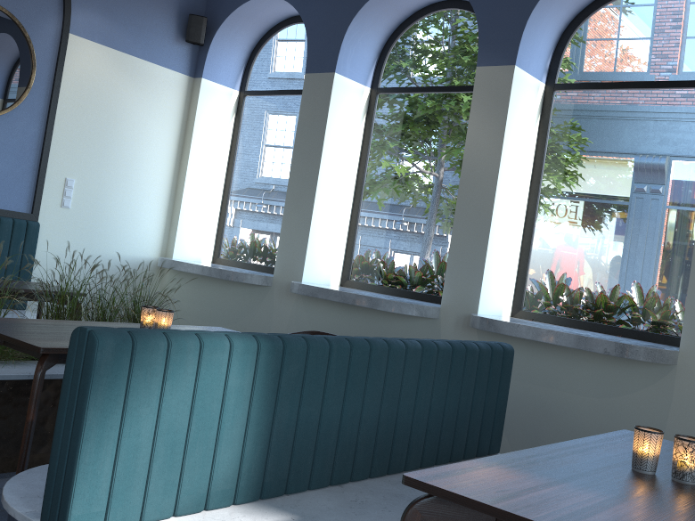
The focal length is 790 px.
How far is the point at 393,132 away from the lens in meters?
6.44

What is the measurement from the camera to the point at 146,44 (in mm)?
6879

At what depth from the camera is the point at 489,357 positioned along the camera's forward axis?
3428mm

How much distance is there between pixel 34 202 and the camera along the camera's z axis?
625 cm

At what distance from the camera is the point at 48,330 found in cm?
318

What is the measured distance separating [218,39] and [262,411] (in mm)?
5556

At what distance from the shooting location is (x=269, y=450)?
242 centimetres

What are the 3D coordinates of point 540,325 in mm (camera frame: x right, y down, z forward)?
(1208, 407, 4936)

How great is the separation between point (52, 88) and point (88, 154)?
61 cm

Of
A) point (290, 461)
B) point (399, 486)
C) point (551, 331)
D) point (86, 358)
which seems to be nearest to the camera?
point (86, 358)

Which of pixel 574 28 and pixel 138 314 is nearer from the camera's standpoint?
pixel 138 314

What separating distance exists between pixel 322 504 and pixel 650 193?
11.5 feet

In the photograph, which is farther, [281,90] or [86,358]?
[281,90]

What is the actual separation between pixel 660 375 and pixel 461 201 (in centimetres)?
171

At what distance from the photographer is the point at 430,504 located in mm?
1777

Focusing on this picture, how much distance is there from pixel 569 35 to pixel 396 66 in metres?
1.52

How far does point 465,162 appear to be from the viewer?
5394 mm

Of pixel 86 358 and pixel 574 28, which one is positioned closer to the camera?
pixel 86 358

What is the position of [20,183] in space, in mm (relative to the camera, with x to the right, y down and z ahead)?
(-2537, -602, 6159)

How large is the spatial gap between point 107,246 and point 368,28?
288 cm

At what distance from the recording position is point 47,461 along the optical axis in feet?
12.7

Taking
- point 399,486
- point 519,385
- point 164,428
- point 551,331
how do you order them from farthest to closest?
1. point 519,385
2. point 551,331
3. point 399,486
4. point 164,428

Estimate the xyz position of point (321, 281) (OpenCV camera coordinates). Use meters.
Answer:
(-0.21, 0.17, 6.40)
